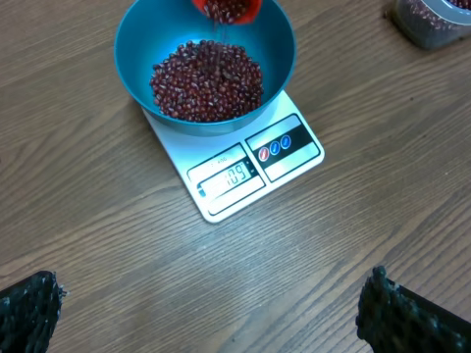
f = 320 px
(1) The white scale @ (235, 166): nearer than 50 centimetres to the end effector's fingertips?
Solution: yes
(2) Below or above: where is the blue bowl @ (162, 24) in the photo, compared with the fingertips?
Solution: above
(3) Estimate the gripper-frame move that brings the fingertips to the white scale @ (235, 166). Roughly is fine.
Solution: 2 centimetres to the right, 7 centimetres down, 24 centimetres forward
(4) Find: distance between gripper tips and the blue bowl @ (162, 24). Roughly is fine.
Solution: 32 centimetres
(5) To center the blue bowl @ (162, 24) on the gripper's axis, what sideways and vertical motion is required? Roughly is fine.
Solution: 6 centimetres to the left, 7 centimetres up
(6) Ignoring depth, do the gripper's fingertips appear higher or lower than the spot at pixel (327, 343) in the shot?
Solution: higher
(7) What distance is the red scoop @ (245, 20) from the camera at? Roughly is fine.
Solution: 27 centimetres
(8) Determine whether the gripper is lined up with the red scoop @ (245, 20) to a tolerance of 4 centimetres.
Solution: no
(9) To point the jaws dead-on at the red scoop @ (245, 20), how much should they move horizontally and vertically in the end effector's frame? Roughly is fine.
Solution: 3 centimetres to the right, 7 centimetres up
